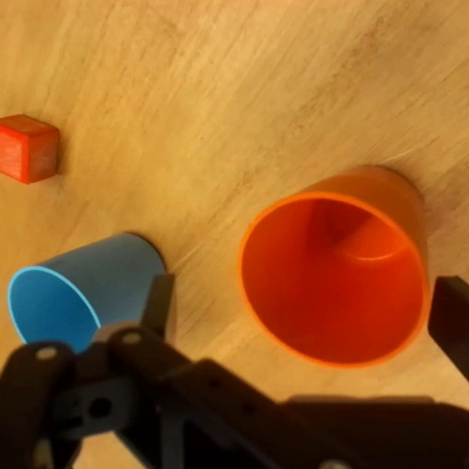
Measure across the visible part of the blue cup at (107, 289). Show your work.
Real size ≈ 10.2 cm
Edges: (13, 324), (164, 269)
Size in pixels = √((164 - 13)² + (324 - 269)²) = 161 px
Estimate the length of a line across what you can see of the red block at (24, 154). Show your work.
Real size ≈ 4.9 cm
Edges: (24, 115), (24, 182)
Size in pixels = 182 - 115 = 67 px
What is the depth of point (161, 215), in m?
0.32
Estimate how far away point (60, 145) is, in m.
0.34
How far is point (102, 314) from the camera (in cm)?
26.7
